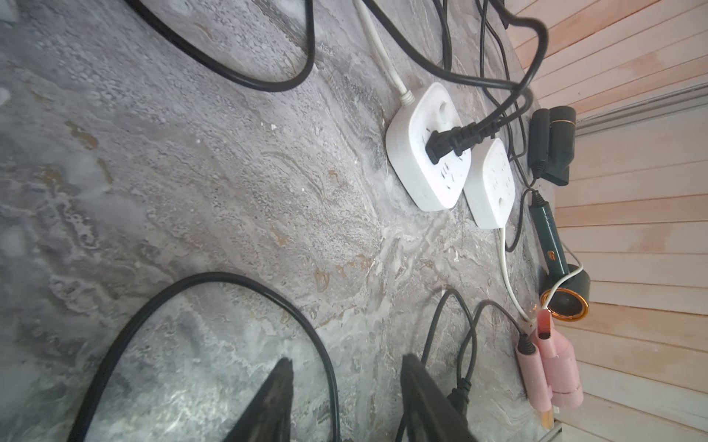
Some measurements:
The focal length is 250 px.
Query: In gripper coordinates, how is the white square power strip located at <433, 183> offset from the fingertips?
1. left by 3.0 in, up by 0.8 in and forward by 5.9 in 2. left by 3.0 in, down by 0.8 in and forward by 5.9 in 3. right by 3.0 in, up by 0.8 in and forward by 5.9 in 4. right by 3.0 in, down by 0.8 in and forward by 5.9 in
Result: 3. right by 3.0 in, up by 0.8 in and forward by 5.9 in
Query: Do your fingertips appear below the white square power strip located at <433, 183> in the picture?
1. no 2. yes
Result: 2. yes
